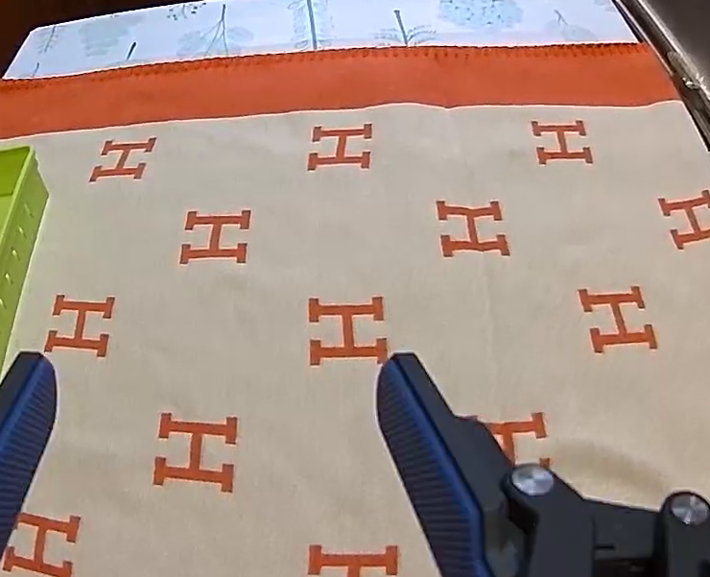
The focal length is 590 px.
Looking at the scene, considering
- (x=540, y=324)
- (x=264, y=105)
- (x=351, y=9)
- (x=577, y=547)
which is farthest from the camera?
(x=351, y=9)

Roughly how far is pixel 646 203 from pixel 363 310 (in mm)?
228

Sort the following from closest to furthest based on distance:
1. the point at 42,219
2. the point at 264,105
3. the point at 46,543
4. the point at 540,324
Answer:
1. the point at 46,543
2. the point at 540,324
3. the point at 42,219
4. the point at 264,105

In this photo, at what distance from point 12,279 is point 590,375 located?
38.5 cm

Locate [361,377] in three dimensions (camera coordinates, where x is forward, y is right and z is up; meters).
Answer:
(0.339, 0.005, -0.052)

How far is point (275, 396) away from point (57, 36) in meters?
0.503

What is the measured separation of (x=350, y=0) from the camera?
551mm

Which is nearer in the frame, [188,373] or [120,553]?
[120,553]

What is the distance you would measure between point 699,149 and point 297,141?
13.16 inches

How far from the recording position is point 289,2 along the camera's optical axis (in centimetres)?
55.6

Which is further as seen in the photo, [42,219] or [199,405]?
[42,219]

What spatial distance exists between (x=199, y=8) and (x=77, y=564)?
0.543 m

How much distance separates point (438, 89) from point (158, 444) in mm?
344

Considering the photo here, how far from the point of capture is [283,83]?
1.556 feet

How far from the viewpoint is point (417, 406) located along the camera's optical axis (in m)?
0.109

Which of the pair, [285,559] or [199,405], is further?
[199,405]

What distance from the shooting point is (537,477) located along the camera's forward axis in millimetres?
89

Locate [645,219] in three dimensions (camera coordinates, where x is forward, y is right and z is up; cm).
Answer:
(38.9, 21.4, 4.2)

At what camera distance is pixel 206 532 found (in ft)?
0.959

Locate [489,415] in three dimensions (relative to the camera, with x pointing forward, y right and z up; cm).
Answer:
(32.5, 7.8, -7.2)

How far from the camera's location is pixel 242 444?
31.9cm

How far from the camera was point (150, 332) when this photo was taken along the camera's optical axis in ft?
1.172

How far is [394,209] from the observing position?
1.319ft
